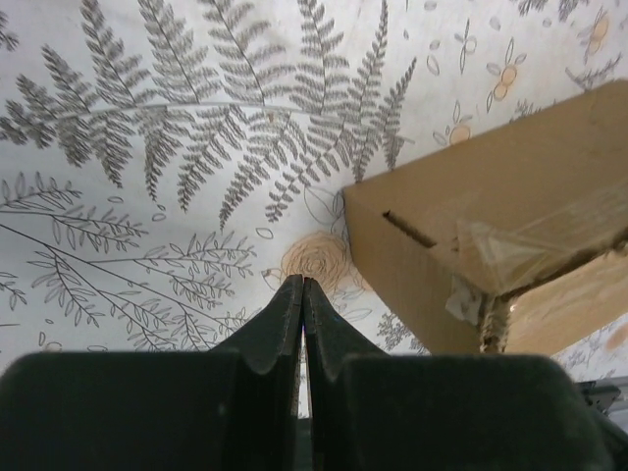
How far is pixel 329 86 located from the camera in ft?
0.510

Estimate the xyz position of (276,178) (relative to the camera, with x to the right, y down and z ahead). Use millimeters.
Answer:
(-13, -26, 165)

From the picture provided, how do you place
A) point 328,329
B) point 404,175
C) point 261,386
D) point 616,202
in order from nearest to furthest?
point 261,386
point 328,329
point 616,202
point 404,175

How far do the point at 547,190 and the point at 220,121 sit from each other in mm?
123

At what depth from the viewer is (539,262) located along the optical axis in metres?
0.111

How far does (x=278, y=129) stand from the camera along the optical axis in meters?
0.155

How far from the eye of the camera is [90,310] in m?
0.160

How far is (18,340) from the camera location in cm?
15.3

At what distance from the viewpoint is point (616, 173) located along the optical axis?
139 millimetres

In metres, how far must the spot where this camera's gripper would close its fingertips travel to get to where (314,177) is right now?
0.051

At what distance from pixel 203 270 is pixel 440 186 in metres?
0.108

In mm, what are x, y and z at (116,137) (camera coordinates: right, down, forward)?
(-67, -35, 134)

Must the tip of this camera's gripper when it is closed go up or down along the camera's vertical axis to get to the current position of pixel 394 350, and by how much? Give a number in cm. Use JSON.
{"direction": "down", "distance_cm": 5.7}

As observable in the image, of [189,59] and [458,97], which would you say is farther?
[458,97]

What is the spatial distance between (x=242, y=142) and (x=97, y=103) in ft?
0.169

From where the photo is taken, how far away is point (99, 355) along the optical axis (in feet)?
0.111

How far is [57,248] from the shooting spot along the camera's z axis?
0.143 meters

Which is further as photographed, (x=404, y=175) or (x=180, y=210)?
(x=404, y=175)

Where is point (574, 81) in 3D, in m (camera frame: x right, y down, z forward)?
(0.147, -0.086, 0.209)

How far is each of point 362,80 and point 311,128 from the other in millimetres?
29

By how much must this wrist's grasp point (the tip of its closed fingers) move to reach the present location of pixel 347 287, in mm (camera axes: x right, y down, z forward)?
(24, 9, 63)

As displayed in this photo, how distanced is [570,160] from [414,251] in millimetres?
80

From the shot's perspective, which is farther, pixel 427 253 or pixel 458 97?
pixel 458 97

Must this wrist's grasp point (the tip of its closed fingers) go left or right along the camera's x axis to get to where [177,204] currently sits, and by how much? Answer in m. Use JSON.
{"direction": "left", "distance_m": 0.050}

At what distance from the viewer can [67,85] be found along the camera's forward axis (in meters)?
0.121

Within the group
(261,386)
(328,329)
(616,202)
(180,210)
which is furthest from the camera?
(180,210)

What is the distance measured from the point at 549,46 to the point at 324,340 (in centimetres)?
19.8
